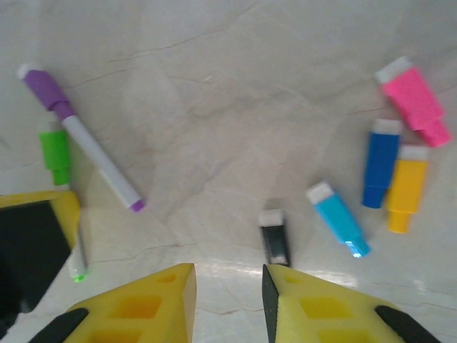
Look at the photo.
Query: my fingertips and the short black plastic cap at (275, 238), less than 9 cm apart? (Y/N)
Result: Y
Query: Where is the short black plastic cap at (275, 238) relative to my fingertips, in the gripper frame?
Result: 2.5 cm to the right / 2.5 cm down / 5.1 cm forward
